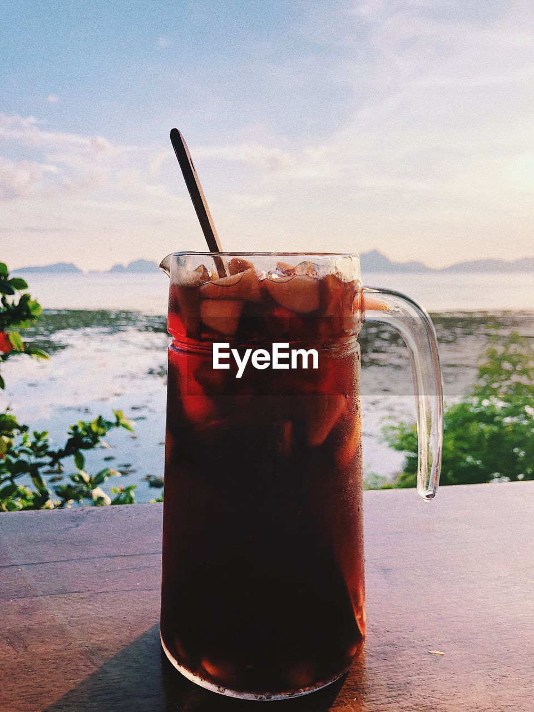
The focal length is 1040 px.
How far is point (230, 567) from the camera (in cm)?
49.2
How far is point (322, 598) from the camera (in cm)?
50.2
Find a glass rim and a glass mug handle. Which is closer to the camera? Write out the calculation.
Glass rim: at (265, 254), depth ~ 48.8 cm
Glass mug handle: at (420, 371), depth ~ 55.0 cm
Depths: 48.8 < 55.0
Closer: glass rim
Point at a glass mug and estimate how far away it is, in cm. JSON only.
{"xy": [274, 465], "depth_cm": 48.5}
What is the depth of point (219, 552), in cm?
49.2
